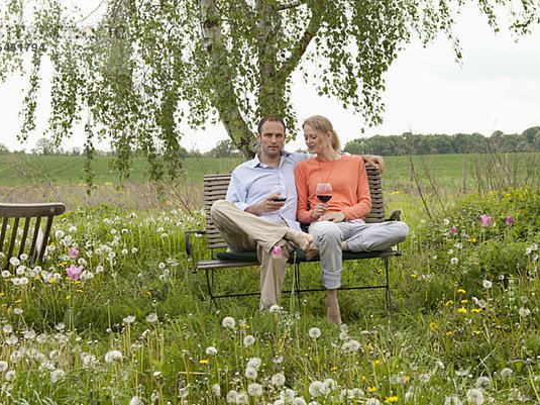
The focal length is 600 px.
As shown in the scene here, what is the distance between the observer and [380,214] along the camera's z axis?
4.87 m

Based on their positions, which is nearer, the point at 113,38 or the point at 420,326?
the point at 420,326

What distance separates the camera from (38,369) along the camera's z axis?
2521 mm

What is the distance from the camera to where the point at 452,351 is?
3105 mm

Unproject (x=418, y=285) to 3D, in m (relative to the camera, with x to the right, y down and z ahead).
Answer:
(1.15, 0.64, 4.64)

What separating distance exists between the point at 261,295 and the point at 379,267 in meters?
1.99

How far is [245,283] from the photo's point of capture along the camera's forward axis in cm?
500

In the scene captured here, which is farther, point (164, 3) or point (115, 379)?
point (164, 3)

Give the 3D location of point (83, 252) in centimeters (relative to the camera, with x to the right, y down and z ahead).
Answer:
(-179, 48, 578)

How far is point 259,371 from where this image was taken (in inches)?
108

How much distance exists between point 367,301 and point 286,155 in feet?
4.17

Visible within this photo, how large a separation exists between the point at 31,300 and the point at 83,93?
10.3 ft

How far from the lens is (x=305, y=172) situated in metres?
4.37

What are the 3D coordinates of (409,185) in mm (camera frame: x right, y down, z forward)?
(2492, -307, 10684)

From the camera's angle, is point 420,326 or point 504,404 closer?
point 504,404

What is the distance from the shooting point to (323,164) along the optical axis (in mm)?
4373

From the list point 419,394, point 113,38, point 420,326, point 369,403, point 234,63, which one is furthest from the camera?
point 113,38

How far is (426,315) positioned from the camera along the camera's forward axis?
4110mm

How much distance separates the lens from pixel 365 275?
17.1 ft

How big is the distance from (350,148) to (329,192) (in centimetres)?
859

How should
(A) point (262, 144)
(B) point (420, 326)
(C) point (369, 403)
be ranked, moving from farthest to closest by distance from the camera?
(A) point (262, 144) > (B) point (420, 326) > (C) point (369, 403)

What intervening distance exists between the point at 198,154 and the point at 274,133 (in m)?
3.72

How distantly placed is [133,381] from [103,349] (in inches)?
27.5
